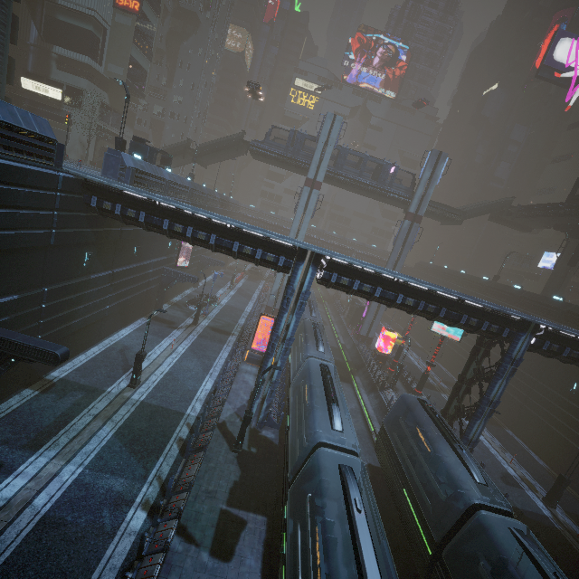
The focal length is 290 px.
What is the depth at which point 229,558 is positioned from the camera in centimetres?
1145

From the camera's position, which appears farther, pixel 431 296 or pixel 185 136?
pixel 185 136

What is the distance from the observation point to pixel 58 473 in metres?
12.5

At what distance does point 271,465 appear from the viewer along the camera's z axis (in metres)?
16.4

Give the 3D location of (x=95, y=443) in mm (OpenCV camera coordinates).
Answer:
(-9599, 7630, 14320)

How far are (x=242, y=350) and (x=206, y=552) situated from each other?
1633cm

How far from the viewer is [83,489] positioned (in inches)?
480

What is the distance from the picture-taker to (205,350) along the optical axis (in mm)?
26266

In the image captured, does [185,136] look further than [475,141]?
No

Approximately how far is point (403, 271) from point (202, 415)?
5987 cm

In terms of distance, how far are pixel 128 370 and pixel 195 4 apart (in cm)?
6248

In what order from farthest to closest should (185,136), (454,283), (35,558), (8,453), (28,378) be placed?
(185,136)
(454,283)
(28,378)
(8,453)
(35,558)

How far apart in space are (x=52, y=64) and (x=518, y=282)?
79547mm

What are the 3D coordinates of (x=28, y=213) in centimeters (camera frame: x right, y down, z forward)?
(-1166, -337, 1293)

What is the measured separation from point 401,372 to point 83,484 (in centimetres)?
2823

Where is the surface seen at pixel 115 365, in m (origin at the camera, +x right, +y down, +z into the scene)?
(-12.30, 5.34, 20.45)

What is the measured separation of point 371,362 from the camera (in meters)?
34.7

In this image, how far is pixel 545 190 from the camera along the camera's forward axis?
54.5 meters

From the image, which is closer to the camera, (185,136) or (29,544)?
(29,544)

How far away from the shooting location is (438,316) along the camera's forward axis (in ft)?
55.5

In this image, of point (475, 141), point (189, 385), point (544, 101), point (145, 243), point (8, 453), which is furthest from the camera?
point (475, 141)

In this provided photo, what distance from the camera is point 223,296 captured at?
141 feet

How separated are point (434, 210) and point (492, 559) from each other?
3679cm
